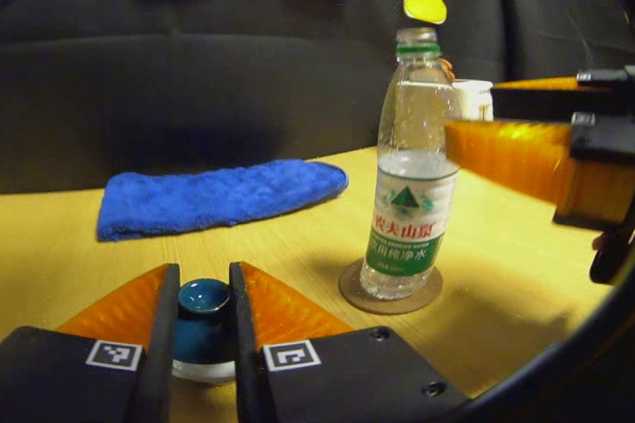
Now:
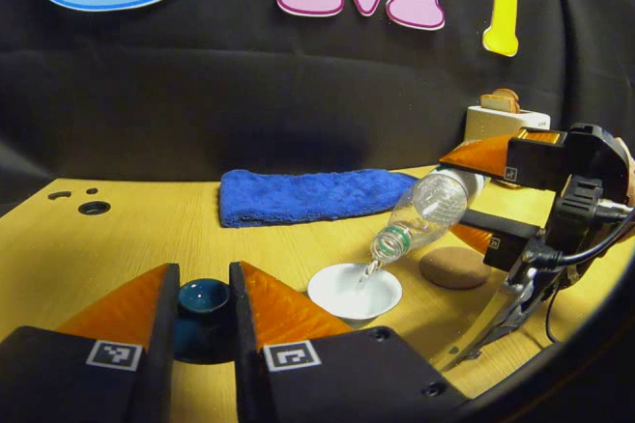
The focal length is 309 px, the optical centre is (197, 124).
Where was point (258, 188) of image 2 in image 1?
[145, 193]
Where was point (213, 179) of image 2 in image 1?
[99, 186]
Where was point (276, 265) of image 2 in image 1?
hidden
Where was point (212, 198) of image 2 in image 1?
[94, 208]
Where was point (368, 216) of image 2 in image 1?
[275, 218]
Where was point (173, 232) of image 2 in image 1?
[47, 248]
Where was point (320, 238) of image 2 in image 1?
[210, 249]
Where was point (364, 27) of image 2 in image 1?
out of view
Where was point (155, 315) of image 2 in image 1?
on the gripper
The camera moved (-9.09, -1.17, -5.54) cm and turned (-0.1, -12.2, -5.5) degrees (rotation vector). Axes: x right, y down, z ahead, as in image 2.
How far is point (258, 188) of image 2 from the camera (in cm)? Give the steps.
Same point in image 1: (145, 193)
Lens distortion: too large to triangulate
Estimated depth ~ 48.6 cm
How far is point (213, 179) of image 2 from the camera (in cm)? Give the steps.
Same point in image 1: (99, 186)
Lens distortion: too large to triangulate
Estimated depth ~ 55.8 cm
